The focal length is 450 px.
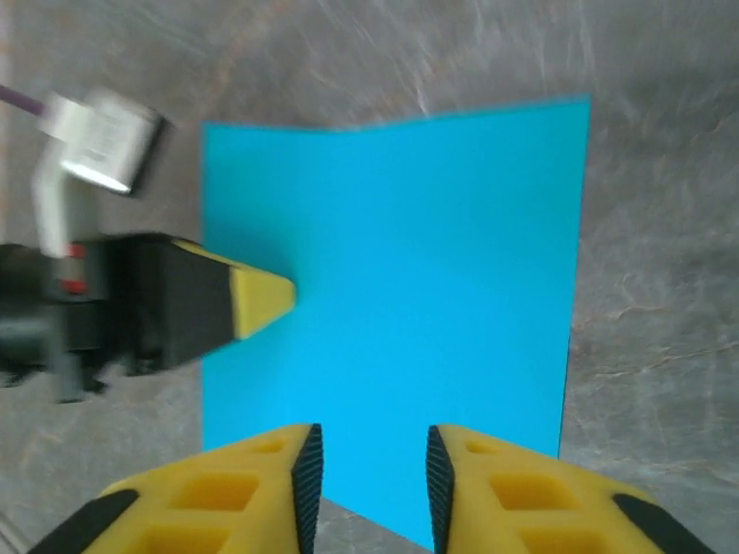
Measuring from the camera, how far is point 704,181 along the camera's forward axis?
14.3 centimetres

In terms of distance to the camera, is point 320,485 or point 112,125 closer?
point 320,485

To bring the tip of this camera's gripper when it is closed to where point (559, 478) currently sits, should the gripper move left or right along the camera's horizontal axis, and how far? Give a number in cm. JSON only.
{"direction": "right", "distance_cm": 2.8}

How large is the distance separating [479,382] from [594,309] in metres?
0.05

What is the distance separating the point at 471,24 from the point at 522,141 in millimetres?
59

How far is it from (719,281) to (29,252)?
27.4 centimetres

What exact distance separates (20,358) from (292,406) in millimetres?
128

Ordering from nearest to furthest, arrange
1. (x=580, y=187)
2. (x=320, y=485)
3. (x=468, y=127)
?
(x=320, y=485)
(x=580, y=187)
(x=468, y=127)

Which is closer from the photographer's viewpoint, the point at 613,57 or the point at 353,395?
the point at 613,57

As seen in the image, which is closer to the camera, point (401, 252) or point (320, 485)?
point (320, 485)

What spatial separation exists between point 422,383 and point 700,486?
0.337 ft

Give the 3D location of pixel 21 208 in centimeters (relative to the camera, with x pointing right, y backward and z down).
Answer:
(-41.4, -52.4, -7.6)

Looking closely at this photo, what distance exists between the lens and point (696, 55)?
0.475 feet

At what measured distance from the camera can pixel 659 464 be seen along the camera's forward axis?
0.15 metres

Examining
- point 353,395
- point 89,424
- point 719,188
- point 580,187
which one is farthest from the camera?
point 89,424

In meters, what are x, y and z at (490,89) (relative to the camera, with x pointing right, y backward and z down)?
(0.048, -0.186, -0.076)

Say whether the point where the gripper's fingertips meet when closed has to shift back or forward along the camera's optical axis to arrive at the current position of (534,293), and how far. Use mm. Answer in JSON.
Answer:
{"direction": "forward", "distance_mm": 80}

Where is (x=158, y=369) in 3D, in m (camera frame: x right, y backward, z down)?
(-0.102, -0.212, 0.046)

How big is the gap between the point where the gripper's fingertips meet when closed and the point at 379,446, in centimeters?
12.9

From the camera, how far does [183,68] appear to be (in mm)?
324

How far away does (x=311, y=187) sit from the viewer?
0.24m

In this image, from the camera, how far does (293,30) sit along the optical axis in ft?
0.84

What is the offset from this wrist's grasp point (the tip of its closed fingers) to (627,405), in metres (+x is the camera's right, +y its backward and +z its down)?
(0.087, -0.060, 0.010)

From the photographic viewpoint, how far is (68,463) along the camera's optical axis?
16.66 inches

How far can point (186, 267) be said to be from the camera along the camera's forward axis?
0.674 ft

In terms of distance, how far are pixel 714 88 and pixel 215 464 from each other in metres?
0.17

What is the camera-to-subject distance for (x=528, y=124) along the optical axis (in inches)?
6.94
